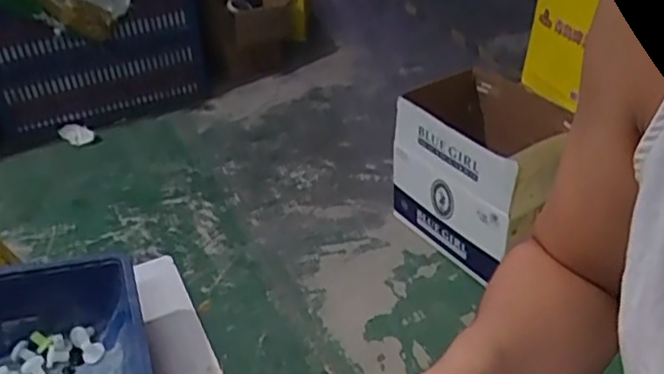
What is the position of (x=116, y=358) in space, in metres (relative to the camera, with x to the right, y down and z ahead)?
(-0.132, 0.105, 0.399)

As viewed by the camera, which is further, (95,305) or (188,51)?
(188,51)

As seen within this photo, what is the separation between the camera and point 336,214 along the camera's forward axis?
1.571 metres

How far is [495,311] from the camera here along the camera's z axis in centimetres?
34.2

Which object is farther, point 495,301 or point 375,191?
point 375,191

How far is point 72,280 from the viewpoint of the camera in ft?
1.369

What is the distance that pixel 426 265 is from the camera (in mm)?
1420

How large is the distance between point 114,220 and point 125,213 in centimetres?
3.5

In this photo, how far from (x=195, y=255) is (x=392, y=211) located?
475mm

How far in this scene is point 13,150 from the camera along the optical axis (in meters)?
1.737

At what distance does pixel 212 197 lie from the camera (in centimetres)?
162.5

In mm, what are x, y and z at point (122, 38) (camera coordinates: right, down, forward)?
(-548, -390, 1708)

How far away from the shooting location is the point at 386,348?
126.1 cm

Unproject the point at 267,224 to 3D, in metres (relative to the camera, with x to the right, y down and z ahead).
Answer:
(-0.152, 0.088, 1.541)

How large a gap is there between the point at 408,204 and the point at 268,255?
337 millimetres

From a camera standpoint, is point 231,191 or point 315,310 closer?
point 315,310

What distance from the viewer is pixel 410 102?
130.7 centimetres

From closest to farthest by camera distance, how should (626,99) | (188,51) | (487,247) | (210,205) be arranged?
(626,99)
(487,247)
(210,205)
(188,51)

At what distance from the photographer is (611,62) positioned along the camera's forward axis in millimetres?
300

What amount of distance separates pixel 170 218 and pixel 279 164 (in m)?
0.321

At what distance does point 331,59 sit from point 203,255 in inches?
36.58

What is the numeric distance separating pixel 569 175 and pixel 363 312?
101.2 centimetres

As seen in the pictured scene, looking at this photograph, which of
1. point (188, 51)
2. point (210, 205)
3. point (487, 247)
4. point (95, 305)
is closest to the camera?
point (95, 305)
